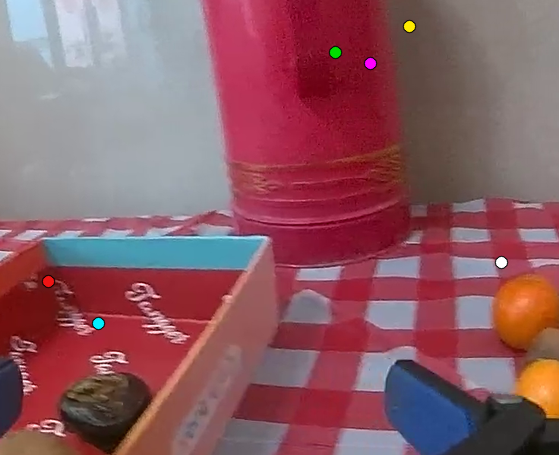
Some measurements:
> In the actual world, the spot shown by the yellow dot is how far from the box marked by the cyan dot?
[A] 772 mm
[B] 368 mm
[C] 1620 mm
[B]
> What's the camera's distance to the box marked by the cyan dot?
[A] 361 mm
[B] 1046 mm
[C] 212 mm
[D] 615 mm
[A]
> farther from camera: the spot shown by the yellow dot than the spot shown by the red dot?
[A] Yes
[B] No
[A]
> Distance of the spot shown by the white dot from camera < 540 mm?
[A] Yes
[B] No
[A]
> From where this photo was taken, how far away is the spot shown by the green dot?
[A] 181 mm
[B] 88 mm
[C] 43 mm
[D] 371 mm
[D]
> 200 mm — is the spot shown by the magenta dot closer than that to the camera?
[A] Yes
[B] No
[B]
